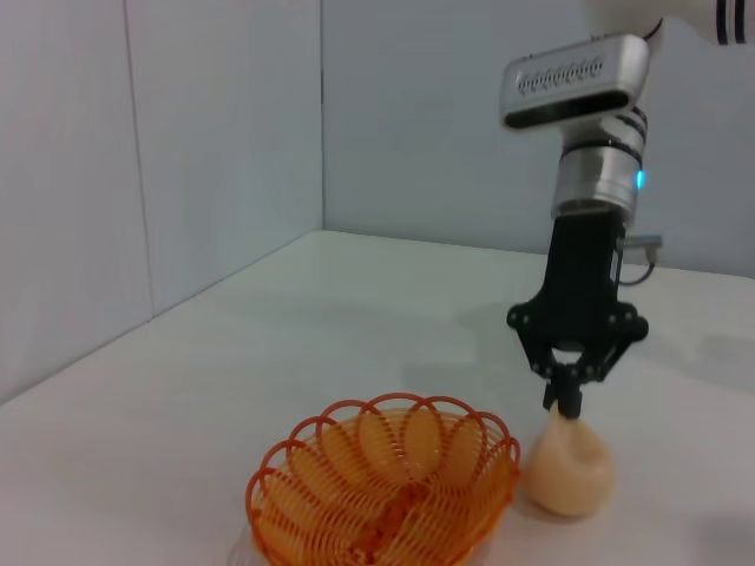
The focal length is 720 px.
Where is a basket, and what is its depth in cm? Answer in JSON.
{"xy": [383, 486], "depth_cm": 43.1}
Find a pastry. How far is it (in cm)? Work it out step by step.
Position in the image: (569, 469)
Edges: (542, 509), (594, 431)
Size in pixels = √((594 − 542)² + (509 − 431)²) = 94 px
Physical size ≈ 5.8 cm
Distance from the camera = focal length × physical size ÷ size in pixels = 720 × 5.8 ÷ 94 = 44.4 cm
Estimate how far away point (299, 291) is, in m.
0.797
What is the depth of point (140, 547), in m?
0.403
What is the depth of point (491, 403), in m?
0.571
